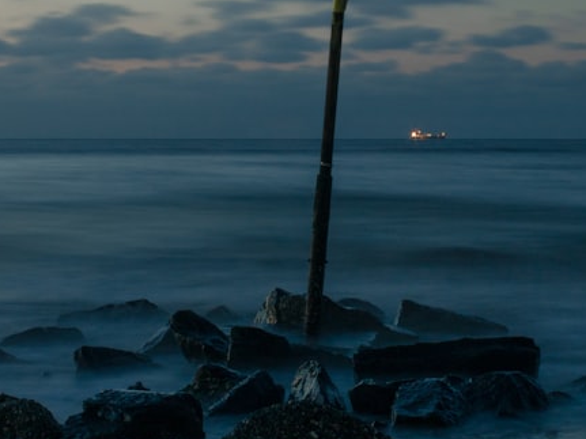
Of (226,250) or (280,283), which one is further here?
(226,250)

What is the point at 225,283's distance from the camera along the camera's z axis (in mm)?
18867

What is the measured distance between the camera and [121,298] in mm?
17169

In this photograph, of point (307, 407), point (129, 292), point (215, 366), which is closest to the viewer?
point (307, 407)

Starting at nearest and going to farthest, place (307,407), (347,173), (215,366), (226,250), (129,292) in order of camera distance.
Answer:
1. (307,407)
2. (215,366)
3. (129,292)
4. (226,250)
5. (347,173)

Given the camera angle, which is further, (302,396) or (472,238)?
(472,238)

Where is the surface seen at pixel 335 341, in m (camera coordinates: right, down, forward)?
(0.41, 1.19, 12.60)

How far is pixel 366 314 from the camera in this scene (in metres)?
13.1

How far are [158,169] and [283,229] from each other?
158 ft

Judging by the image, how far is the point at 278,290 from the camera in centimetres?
1399

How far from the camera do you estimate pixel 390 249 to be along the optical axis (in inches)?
944

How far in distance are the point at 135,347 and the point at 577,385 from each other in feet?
14.7

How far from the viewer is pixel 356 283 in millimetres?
19083

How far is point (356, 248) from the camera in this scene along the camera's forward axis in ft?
79.6

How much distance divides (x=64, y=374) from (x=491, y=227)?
20.0 metres

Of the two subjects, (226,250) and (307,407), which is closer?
(307,407)

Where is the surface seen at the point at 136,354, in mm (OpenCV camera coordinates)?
(-1361, 1170, 11297)

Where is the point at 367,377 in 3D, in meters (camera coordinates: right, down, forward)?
(0.59, 1.24, 10.19)

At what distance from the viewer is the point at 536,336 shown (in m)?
13.5

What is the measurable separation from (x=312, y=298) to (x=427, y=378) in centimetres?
336

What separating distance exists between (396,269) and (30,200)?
22.0m

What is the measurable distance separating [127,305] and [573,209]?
23.6 m

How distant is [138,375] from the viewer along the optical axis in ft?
34.5
